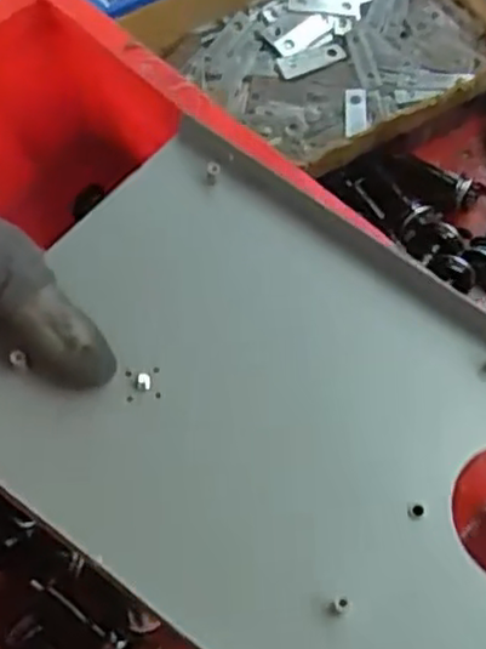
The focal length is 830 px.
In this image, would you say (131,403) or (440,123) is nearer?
(131,403)

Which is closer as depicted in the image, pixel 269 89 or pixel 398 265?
pixel 398 265

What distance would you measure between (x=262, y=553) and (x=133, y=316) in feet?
0.346

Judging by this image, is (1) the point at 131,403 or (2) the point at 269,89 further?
(2) the point at 269,89

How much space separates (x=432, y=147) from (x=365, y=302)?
32.0 centimetres

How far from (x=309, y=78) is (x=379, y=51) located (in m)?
0.061

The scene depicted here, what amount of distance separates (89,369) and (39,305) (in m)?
0.029

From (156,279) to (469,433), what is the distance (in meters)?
0.140

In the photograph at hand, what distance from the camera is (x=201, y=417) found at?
318mm

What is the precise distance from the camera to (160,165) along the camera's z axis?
1.191ft

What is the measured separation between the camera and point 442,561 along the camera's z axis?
0.949 feet

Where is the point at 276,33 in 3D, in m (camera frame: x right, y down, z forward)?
(0.027, -0.229, 0.639)

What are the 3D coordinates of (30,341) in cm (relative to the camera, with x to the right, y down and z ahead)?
(-7.5, 0.6, 30.6)

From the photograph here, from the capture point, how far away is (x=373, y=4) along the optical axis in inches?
25.55

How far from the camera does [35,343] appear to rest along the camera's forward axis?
30.5 centimetres

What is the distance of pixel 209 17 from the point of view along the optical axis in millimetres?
638

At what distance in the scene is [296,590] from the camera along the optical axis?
0.286m

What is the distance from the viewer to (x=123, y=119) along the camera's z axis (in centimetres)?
52.6

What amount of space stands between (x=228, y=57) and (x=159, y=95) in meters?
0.168

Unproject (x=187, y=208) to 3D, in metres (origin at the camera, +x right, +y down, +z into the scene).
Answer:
(-0.024, -0.051, 0.357)

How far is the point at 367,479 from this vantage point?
30.5 centimetres
